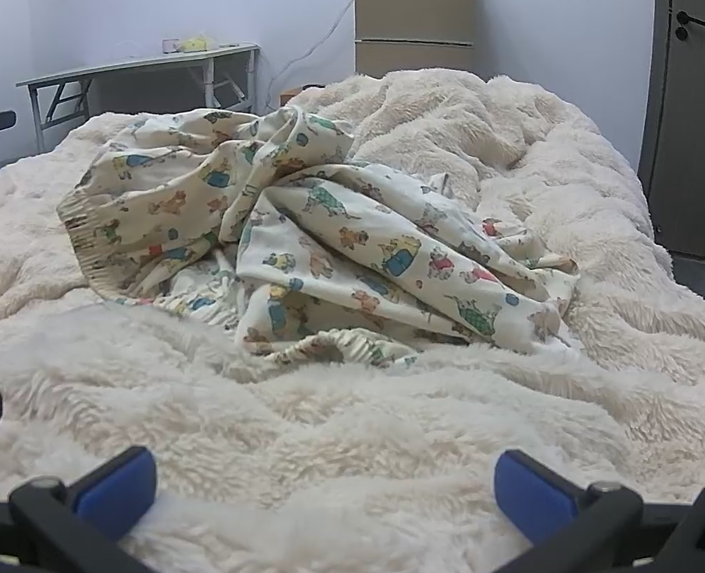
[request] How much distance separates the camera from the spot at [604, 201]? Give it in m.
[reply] about 0.415m
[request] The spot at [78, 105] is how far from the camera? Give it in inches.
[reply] about 87.2in
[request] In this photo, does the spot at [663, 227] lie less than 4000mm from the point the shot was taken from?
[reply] yes
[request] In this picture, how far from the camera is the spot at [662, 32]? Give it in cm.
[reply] about 152.9cm
